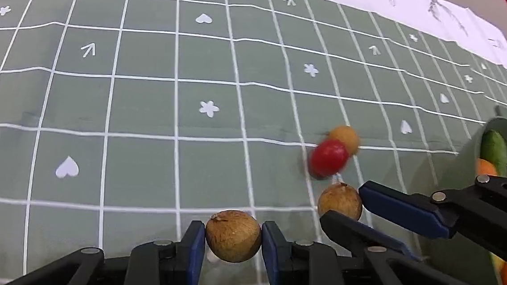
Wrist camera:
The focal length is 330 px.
Prompt: Counting objects from the left edge of the photo, would the small red fruit at column 330, row 155 be counted before the small tan fruit at column 231, row 231?
[A] yes [B] no
Response: [B] no

Prompt: In a camera frame with z pointing forward, is the z-offset from the small red fruit at column 330, row 155 to the small tan fruit at column 231, row 231 positive or negative?
[A] positive [B] negative
Response: [B] negative

Prompt: Which would a tape measure from the camera show a bigger reading for, the small tan fruit at column 231, row 231 or the small red fruit at column 330, row 155?
[A] the small red fruit [B] the small tan fruit
Response: [A] the small red fruit

Prompt: If a gradient fades the image to black at its bottom edge, which of the small red fruit at column 330, row 155 or the small tan fruit at column 231, row 231 would be dimmed more?
[A] the small tan fruit [B] the small red fruit
Response: [A] the small tan fruit

Prompt: For someone opposite the camera, to bring the small red fruit at column 330, row 155 closer to the small tan fruit at column 231, row 231, should I say move it to your right or left?
[A] right [B] left
Response: [A] right

